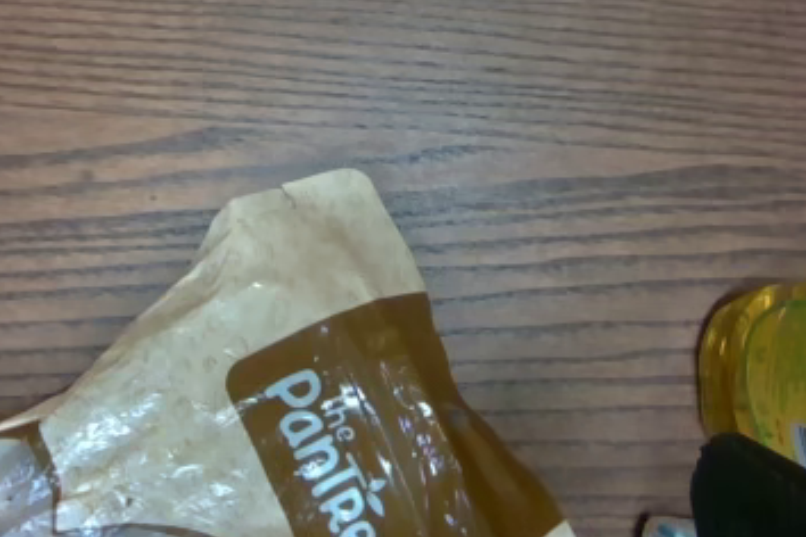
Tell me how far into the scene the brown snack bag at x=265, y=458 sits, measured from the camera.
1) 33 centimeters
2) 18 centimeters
2) 18 centimeters
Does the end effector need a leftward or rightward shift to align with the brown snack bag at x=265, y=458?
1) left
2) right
1) left
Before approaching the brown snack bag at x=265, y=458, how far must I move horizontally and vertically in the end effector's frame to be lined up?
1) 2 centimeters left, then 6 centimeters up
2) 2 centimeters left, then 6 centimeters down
2) 2 centimeters left, then 6 centimeters down
